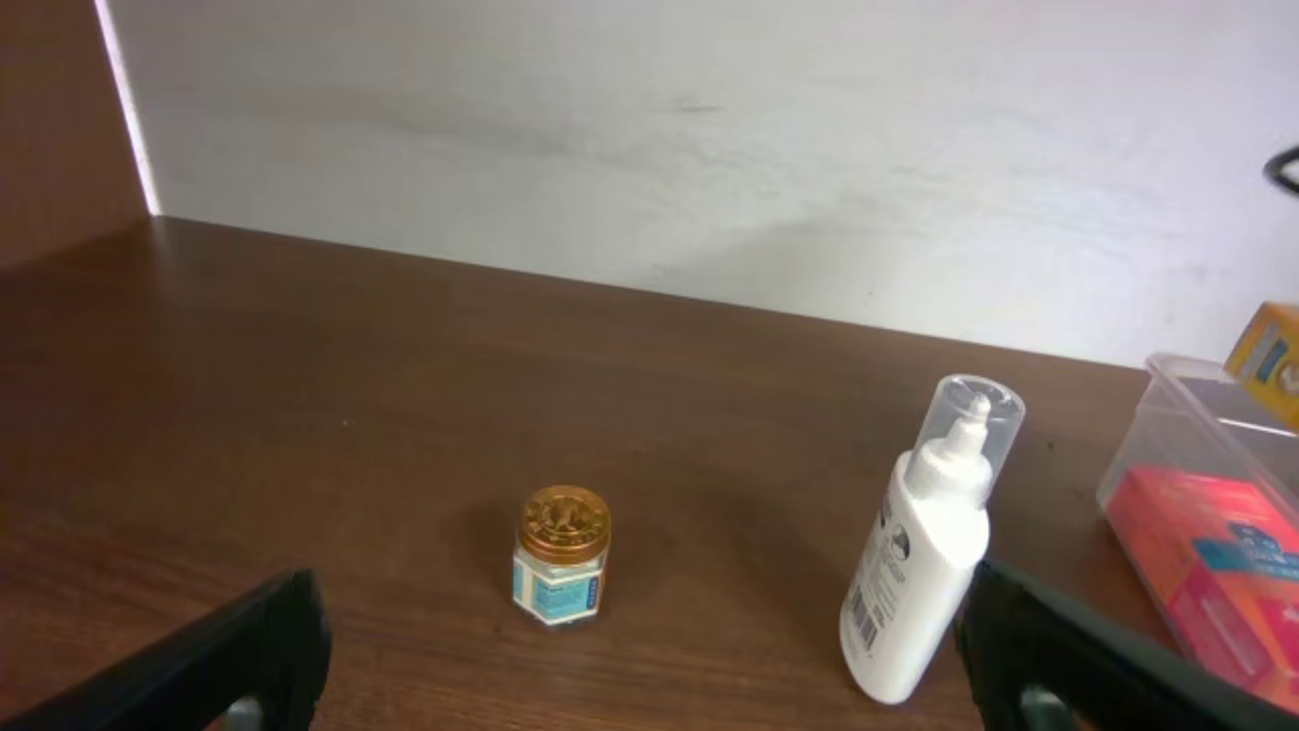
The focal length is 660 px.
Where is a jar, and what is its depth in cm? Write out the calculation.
Location: (561, 549)
Endpoints: (551, 625), (571, 486)
Size in the image = √((571 − 551)² + (625 − 486)²) = 140 px
Real size ≈ 6.0 cm
Distance from the camera = focal length × real size ÷ size in the image = 660 × 6.0 ÷ 140 = 28.3 cm
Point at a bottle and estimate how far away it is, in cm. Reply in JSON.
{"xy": [926, 545], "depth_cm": 23.1}
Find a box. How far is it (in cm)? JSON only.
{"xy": [1198, 498], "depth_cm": 33.6}
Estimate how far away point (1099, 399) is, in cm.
55.3
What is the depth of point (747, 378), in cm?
51.4
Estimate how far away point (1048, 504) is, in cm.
41.6
